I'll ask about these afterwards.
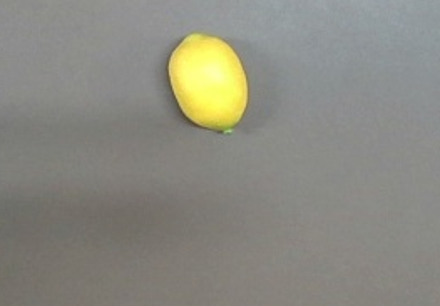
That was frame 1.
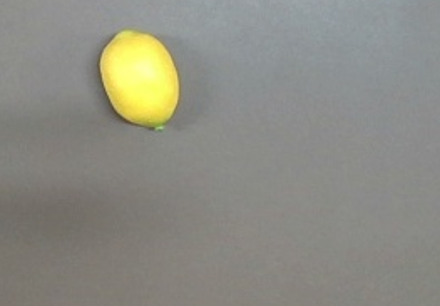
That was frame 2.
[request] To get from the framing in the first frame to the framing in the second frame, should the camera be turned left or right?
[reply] right
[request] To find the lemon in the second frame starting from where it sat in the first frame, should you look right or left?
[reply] left
